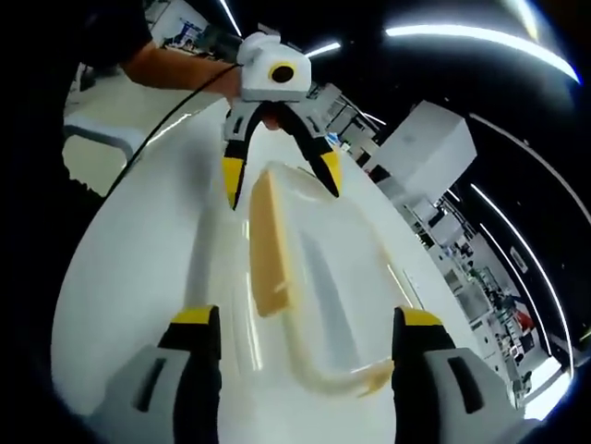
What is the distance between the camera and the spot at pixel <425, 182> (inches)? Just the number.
97.5
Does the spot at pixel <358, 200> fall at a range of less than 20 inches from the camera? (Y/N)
N
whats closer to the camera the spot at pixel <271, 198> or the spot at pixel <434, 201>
spot at pixel <271, 198>
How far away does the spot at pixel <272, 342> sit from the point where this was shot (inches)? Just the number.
5.3
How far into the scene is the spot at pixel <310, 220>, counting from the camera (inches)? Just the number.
12.7
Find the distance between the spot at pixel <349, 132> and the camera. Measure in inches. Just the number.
217.5
